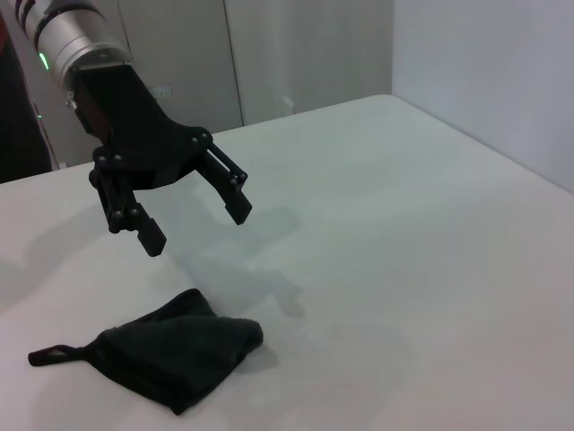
Q: how much farther is the point at (x=217, y=58) compared to the point at (x=230, y=268)
Options: 318 cm | 146 cm | 67 cm
A: 146 cm
Q: Find the distance between the point at (x=25, y=291) and the camera.
Options: 50 cm | 96 cm
A: 50 cm
Q: How far off is the point at (x=209, y=217) from whoever took this picture?
Options: 58 cm | 84 cm
A: 58 cm
Q: Depth of the point at (x=141, y=399) from the viewer?
Options: 39 cm | 26 cm | 18 cm | 57 cm
A: 39 cm
Q: How far is the point at (x=542, y=217) from me, looking through this camera?
Options: 53 cm | 24 cm | 16 cm | 35 cm
A: 53 cm
Q: Give the depth of the point at (x=160, y=299) relative to the camera.
Options: 47 cm | 23 cm | 98 cm
A: 47 cm
Q: Work out how far the point at (x=230, y=268) is from the point at (x=217, y=58).
Options: 113 cm | 160 cm
A: 160 cm
